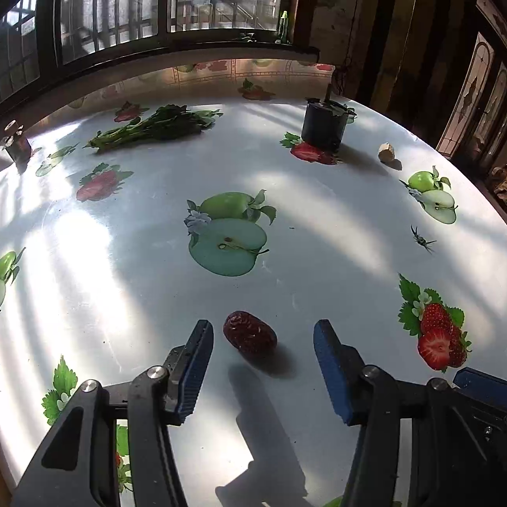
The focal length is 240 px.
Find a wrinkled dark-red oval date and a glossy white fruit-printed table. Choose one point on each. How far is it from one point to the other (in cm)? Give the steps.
Wrinkled dark-red oval date: pixel (250, 334), depth ≈ 12.6 cm
Glossy white fruit-printed table: pixel (304, 234), depth ≈ 19.3 cm
Offset in the image plane ≈ 7.3 cm
Depth offset = 19.3 − 12.6 = 6.7 cm
Straight-line distance = √(offset in the image plane² + depth offset²) = √(7.3² + 6.7²) = 9.9 cm
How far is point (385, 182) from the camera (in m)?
0.260
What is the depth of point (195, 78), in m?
0.380
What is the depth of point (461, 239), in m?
0.211
